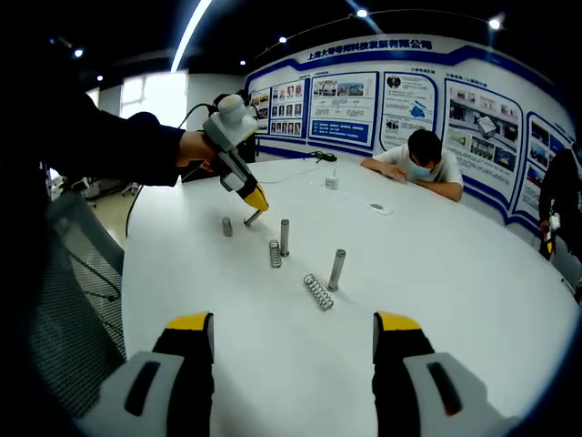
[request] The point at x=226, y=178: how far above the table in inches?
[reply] 4.2 inches.
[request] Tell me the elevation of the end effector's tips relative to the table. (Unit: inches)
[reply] 2.6 inches.
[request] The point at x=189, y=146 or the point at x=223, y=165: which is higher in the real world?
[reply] The point at x=189, y=146.
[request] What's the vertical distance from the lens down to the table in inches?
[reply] 7.1 inches.
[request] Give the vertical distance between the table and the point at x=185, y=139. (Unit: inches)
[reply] 6.7 inches.
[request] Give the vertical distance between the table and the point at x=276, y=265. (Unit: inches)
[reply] 0.0 inches.
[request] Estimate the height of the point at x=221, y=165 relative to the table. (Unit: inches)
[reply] 5.0 inches.
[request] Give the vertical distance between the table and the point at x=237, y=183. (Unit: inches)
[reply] 3.8 inches.
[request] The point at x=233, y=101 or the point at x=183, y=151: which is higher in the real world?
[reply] The point at x=233, y=101.
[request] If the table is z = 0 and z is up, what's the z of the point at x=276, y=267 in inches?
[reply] 0.0 inches.
